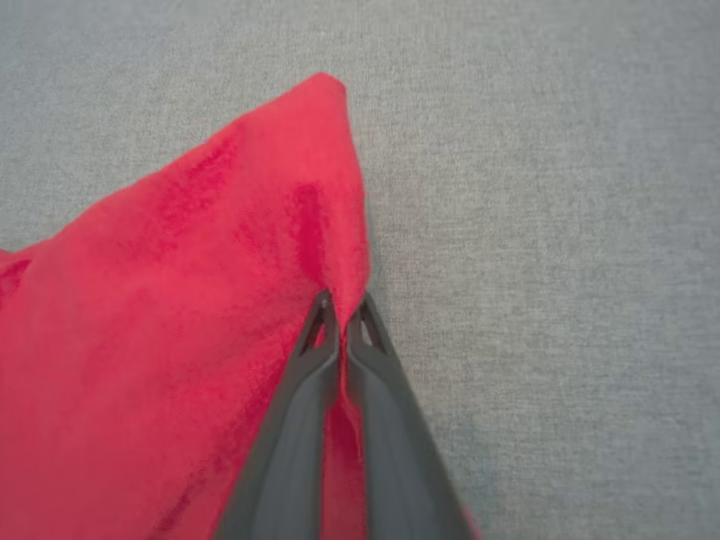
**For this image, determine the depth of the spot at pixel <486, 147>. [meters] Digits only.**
0.176

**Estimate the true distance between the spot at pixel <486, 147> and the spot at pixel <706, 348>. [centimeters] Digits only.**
11.7

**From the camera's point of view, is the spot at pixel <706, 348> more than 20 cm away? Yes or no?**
no

